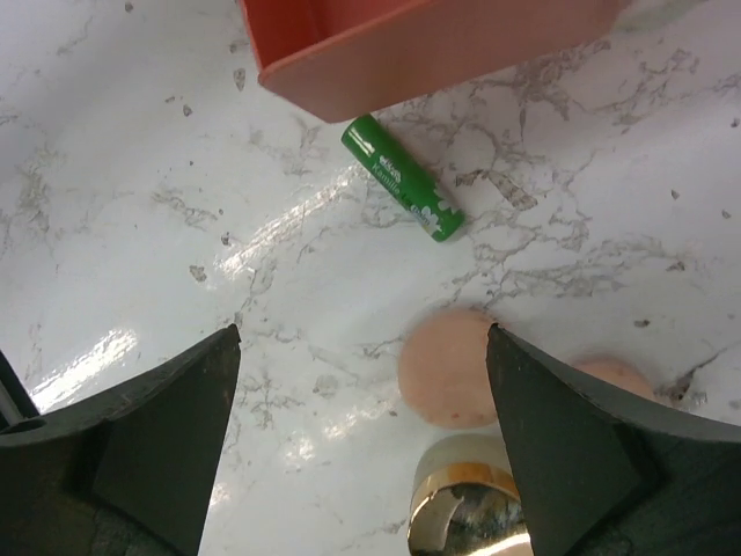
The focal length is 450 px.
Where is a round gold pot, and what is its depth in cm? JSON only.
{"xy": [469, 510], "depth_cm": 18.4}
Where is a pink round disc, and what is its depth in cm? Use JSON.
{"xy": [449, 367], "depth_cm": 21.3}
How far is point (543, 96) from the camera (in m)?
0.208
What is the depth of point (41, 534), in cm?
6.2
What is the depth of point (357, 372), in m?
0.236
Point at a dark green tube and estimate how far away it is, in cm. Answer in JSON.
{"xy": [402, 177], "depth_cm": 20.5}
